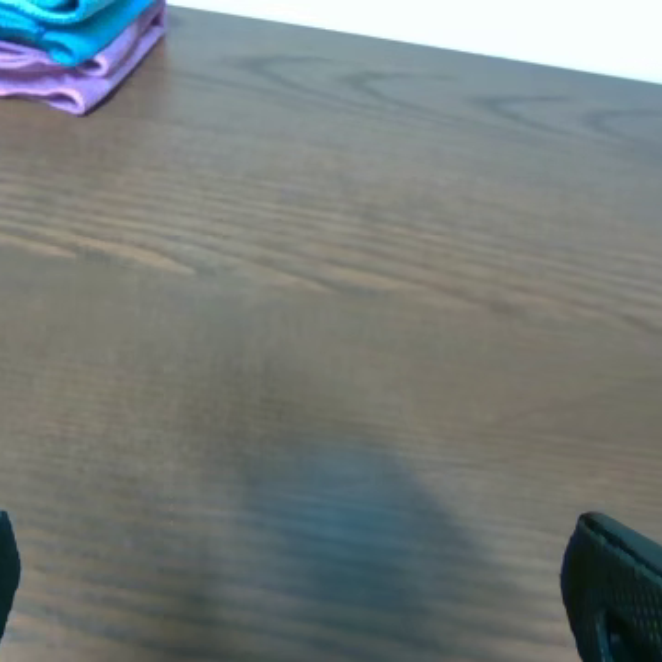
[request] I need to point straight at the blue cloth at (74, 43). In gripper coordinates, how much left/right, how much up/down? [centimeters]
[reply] Left 13.3 cm, then up 7.2 cm.
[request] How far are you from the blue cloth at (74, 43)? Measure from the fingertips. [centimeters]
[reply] 37.7 cm.
